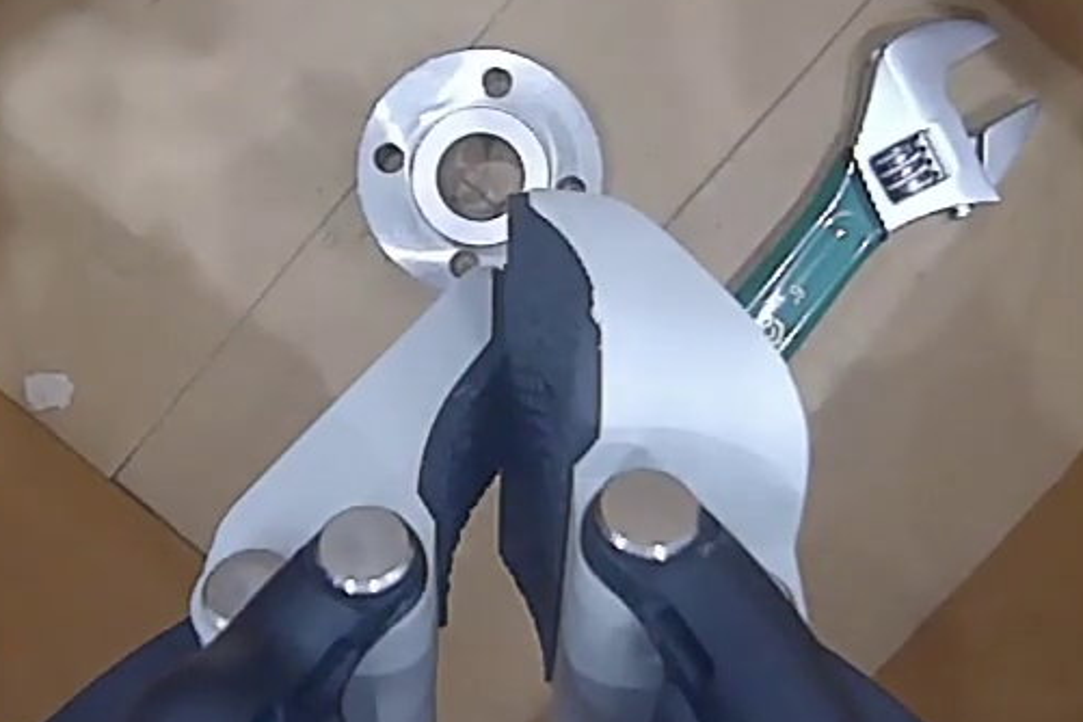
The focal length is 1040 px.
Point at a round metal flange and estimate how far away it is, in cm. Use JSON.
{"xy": [476, 128], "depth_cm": 23.3}
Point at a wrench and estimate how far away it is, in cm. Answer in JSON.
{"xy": [917, 161], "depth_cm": 23.1}
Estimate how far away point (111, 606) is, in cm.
21.3
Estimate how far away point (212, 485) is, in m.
0.251
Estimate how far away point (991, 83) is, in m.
0.236
